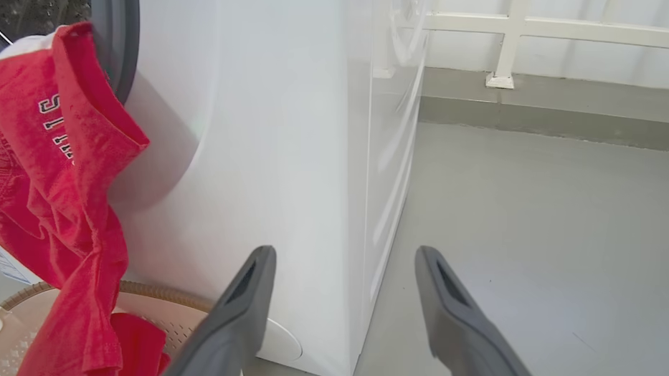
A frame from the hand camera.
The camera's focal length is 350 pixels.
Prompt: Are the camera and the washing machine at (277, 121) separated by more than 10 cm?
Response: Yes.

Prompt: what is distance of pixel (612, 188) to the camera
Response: 76.0 cm.

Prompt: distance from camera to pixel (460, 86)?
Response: 103.2 cm.

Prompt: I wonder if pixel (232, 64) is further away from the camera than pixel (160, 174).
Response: No.

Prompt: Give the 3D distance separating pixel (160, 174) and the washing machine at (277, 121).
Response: 14.3 cm.

